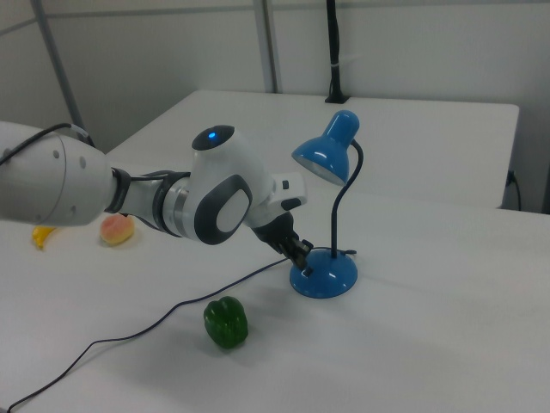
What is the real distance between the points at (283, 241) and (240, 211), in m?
0.18
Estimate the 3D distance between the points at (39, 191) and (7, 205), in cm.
3.4
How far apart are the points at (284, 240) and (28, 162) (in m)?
0.49
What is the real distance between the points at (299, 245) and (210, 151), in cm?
26.0
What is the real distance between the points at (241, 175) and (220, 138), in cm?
6.6
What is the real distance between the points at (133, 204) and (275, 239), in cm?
25.2
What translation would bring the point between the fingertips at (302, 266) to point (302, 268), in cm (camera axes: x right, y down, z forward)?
-0.2, 0.2, -1.2
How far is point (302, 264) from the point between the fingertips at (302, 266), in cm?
2.4
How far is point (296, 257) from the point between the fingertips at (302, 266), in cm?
5.2
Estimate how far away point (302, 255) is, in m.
0.92
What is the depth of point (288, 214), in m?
0.90
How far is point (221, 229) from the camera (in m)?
0.76
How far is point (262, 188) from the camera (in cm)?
83.2
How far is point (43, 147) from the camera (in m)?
0.56
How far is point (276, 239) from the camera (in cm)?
90.6
